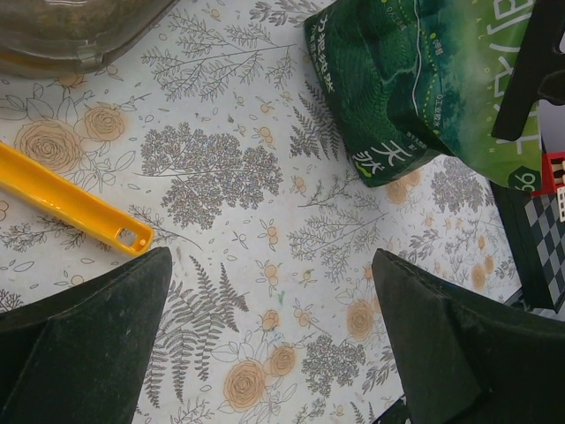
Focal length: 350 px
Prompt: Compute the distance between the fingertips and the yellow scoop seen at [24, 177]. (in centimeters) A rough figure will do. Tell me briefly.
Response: Approximately 17 cm.

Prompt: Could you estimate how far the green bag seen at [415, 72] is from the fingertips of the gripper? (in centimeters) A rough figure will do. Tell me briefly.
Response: Looks like 23 cm.

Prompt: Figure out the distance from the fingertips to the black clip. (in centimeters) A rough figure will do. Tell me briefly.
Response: Estimated at 25 cm.

